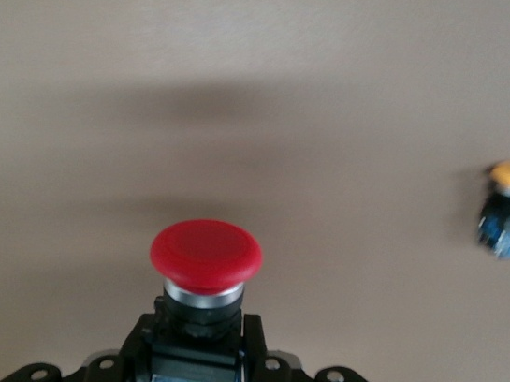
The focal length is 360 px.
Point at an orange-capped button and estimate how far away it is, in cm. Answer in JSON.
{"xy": [505, 218], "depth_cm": 30.9}
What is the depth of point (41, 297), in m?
0.362
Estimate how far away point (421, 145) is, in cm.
31.1
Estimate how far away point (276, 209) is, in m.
0.331
